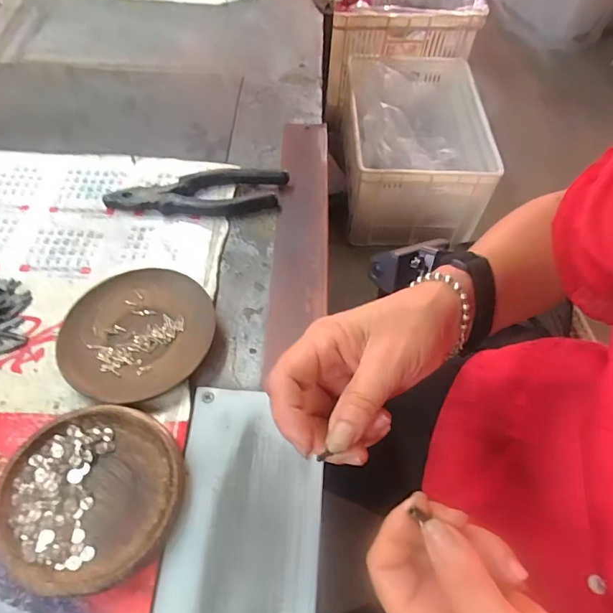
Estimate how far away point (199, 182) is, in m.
0.431
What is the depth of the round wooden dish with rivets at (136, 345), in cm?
36.1
